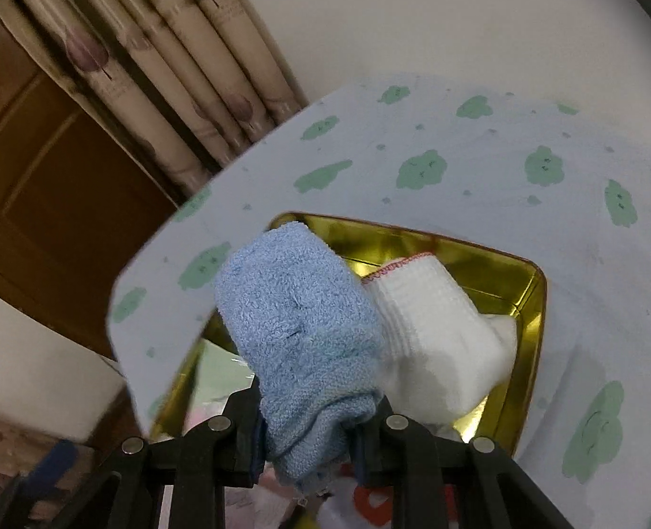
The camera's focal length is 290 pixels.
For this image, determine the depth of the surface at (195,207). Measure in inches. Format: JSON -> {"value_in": 13.9}
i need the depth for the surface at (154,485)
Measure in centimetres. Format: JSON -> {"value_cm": 5.3}
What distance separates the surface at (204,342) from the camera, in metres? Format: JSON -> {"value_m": 0.163}
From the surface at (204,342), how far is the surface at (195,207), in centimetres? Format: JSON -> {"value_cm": 24.8}
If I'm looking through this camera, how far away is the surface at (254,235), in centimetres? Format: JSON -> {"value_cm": 28.0}
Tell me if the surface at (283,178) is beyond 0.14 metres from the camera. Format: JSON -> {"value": true}
